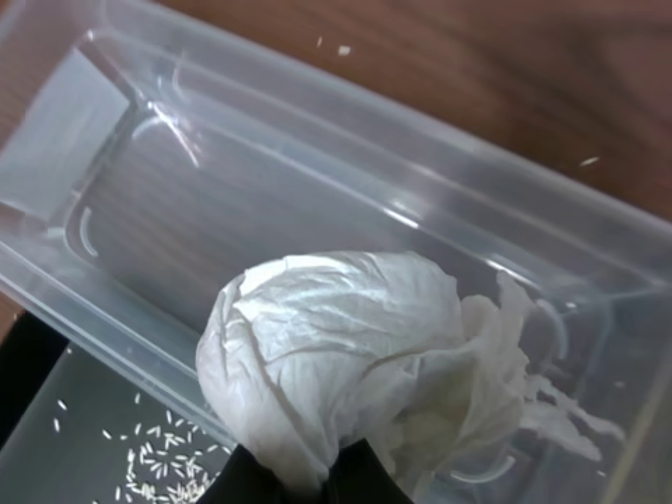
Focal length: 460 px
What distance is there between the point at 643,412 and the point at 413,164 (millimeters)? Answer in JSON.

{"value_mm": 166}

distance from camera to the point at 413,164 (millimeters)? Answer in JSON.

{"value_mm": 196}

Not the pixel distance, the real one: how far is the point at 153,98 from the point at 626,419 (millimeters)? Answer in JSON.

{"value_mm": 322}

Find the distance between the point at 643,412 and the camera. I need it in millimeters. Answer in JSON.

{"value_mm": 231}

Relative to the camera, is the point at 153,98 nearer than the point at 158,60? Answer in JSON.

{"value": false}

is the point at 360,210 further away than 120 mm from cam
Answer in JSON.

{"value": true}

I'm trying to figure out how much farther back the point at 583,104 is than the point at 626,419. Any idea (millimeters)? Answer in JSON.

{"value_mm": 49}

